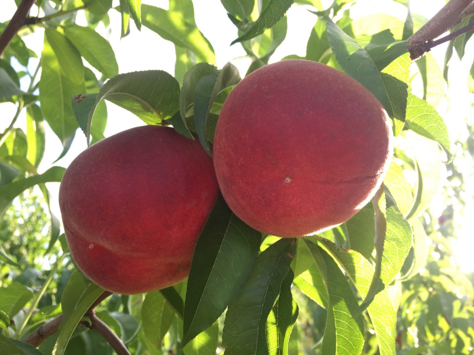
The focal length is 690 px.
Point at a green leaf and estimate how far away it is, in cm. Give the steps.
Location: (217, 269)
Edges: (183, 344), (234, 215)
Span in the image = sqrt((234 - 183)^2 + (344 - 215)^2) = 139 px
Physical span ≈ 6.1 cm
Depth = focal length * physical span / span in the image = 690 * 6.1 / 139 = 30.3 cm
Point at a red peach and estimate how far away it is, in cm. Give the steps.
Location: (299, 148)
Edges: (225, 200), (373, 96)
Span in the image = sqrt((373 - 225)^2 + (200 - 96)^2) = 181 px
Physical span ≈ 7.4 cm
Depth = focal length * physical span / span in the image = 690 * 7.4 / 181 = 28.2 cm
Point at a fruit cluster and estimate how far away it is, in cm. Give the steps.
Location: (253, 166)
Edges: (66, 237), (386, 114)
Span in the image = sqrt((386 - 66)^2 + (237 - 114)^2) = 343 px
Physical span ≈ 14.6 cm
Depth = focal length * physical span / span in the image = 690 * 14.6 / 343 = 29.4 cm
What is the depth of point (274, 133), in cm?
27.7
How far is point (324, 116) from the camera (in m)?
0.278
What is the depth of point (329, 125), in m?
0.277
